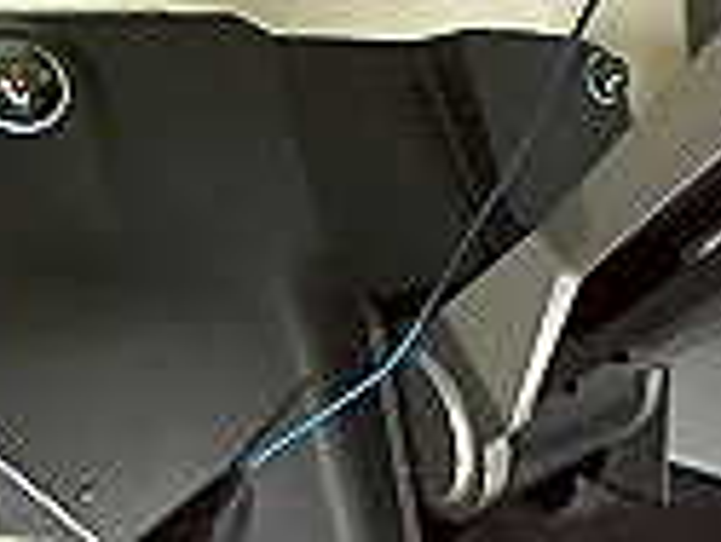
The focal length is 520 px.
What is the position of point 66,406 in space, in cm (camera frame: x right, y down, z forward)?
(-16.5, 7.6, 28.3)

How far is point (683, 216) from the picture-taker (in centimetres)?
22.7

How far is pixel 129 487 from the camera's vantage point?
28.9 cm

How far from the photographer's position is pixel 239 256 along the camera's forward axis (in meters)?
0.337

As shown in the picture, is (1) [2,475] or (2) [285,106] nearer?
(1) [2,475]

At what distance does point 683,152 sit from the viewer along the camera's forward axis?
210mm

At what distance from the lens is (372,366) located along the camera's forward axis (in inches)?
12.43

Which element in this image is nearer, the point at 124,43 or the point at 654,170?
the point at 654,170

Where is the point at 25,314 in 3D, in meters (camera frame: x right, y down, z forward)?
(-0.188, 0.024, 0.282)

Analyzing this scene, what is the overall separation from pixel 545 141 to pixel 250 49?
29.7 cm

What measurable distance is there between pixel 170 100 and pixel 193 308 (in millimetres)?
138

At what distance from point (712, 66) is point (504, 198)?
27.3cm

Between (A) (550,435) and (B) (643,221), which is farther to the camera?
(A) (550,435)

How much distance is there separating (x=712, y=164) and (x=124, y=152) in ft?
0.999

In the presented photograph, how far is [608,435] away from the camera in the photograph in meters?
0.356

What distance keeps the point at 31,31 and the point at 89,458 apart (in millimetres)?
252

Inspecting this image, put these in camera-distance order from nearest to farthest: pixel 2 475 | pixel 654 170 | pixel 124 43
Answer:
pixel 654 170
pixel 2 475
pixel 124 43

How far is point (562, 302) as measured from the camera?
0.256m

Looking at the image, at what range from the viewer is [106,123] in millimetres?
317

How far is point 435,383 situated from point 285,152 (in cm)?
18.6

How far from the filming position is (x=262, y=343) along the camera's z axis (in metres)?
0.332

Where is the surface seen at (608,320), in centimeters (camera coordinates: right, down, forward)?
(11.4, 2.3, 24.9)

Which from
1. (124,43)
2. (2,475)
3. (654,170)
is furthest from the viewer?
(124,43)
